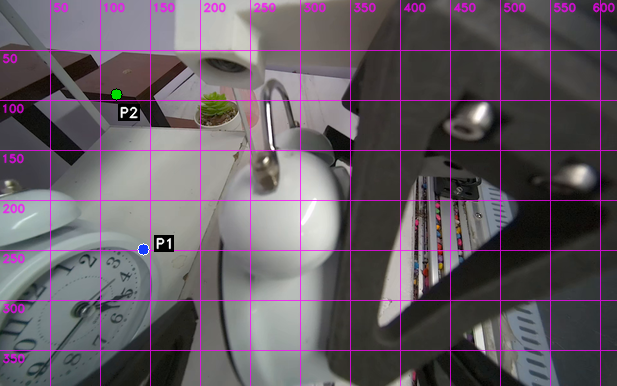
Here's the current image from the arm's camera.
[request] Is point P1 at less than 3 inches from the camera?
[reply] nope
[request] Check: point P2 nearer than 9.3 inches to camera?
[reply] nope
